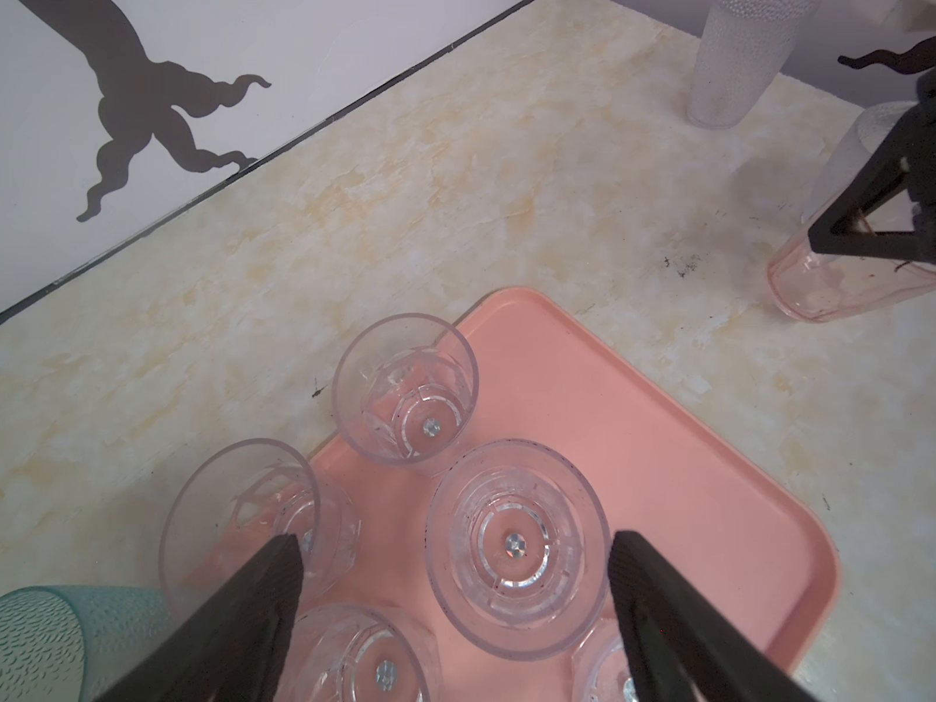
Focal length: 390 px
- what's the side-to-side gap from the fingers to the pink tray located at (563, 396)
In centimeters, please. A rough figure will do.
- 9 cm right
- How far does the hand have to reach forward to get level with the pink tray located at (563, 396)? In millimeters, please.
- approx. 181 mm
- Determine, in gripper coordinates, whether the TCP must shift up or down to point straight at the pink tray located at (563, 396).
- down
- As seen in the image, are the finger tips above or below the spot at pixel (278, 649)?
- above
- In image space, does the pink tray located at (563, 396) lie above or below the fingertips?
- above
